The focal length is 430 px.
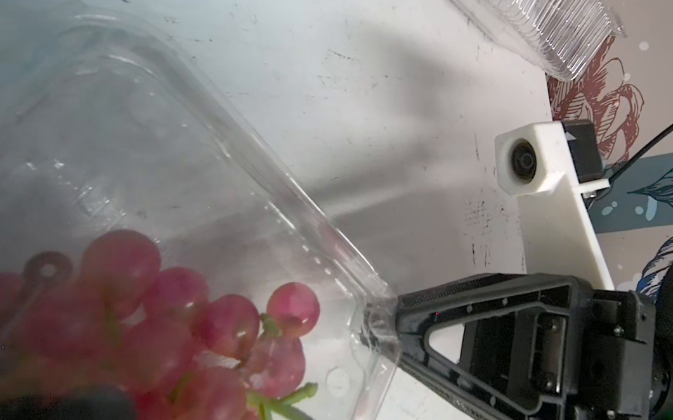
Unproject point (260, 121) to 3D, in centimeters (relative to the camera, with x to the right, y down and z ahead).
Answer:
(-3.2, -3.8, 21.1)

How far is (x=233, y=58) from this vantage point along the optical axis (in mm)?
205

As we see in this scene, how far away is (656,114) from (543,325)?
0.446 meters

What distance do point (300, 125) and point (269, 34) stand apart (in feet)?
0.137

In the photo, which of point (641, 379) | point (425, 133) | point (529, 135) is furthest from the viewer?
point (425, 133)

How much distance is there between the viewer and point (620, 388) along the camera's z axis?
0.144m

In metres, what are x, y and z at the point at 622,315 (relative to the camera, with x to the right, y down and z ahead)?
(0.116, 0.041, 0.152)

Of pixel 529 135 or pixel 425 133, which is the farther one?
pixel 425 133

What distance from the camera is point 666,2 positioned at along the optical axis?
1.413 feet

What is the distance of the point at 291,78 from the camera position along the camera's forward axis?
8.89 inches

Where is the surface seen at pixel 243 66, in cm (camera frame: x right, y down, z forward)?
(-3.9, -6.0, 20.8)

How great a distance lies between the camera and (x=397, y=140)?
0.278 metres

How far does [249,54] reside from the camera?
0.211 meters

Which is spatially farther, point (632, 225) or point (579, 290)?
point (632, 225)

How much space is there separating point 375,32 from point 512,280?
178mm

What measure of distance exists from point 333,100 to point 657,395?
22.0cm

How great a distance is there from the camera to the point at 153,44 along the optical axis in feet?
0.603

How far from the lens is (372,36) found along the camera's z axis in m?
0.274

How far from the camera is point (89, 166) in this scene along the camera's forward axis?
0.543 ft

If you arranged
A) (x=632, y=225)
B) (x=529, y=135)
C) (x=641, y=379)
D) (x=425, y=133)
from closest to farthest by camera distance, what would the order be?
(x=641, y=379) → (x=529, y=135) → (x=425, y=133) → (x=632, y=225)

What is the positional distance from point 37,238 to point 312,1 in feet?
0.531

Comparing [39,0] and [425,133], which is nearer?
[39,0]

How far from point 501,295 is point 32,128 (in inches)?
6.47
